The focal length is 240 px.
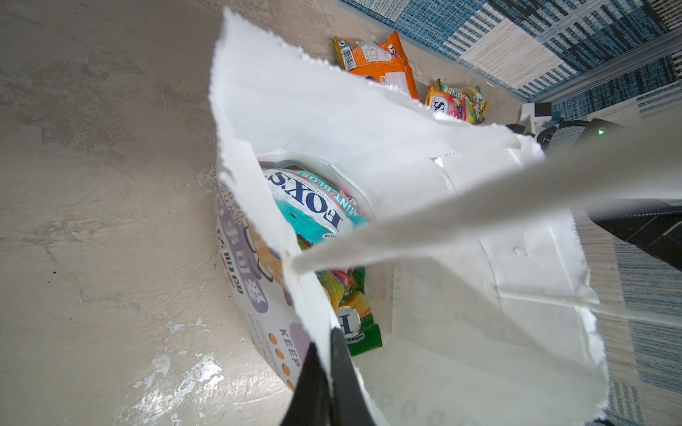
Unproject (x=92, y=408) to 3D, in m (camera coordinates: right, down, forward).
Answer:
(-0.228, 0.185, 0.231)

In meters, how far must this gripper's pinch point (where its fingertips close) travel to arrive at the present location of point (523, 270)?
0.17

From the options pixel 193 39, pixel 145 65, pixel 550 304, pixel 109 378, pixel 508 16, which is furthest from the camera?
pixel 508 16

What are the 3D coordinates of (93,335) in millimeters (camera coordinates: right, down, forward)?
(-235, 122, 239)

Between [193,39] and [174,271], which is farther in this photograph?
[193,39]

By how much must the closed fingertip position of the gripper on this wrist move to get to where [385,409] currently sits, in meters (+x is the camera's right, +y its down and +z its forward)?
(0.052, 0.117, 0.116)

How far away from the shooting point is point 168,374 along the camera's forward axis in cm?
25.9

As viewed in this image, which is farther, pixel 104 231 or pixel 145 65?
pixel 145 65

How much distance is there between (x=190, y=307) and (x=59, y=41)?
317 mm

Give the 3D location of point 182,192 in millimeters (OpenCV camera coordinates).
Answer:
(-177, -15, 292)

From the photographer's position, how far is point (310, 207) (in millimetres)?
192

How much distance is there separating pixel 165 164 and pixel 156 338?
185 mm

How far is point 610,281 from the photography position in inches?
23.04

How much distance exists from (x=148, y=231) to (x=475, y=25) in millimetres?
718

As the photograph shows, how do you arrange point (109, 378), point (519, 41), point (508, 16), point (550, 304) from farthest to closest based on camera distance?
point (519, 41) → point (508, 16) → point (109, 378) → point (550, 304)

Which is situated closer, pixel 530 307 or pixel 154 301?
pixel 530 307

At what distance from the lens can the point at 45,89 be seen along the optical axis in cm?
25.3

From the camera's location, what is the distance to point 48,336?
0.23m

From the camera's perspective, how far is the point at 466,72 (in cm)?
60.7

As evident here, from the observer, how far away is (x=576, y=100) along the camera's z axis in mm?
677

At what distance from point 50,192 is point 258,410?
320 mm

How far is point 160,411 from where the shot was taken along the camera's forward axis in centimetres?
25.2

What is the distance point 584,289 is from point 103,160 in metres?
0.45

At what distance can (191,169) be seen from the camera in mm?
301

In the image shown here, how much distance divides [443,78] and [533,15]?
0.668 ft

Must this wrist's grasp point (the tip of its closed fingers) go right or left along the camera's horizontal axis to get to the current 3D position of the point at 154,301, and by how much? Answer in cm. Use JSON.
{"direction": "left", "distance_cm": 19.1}

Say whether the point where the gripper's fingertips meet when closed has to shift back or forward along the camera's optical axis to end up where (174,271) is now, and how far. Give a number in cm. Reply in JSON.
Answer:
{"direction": "forward", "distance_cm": 18.2}
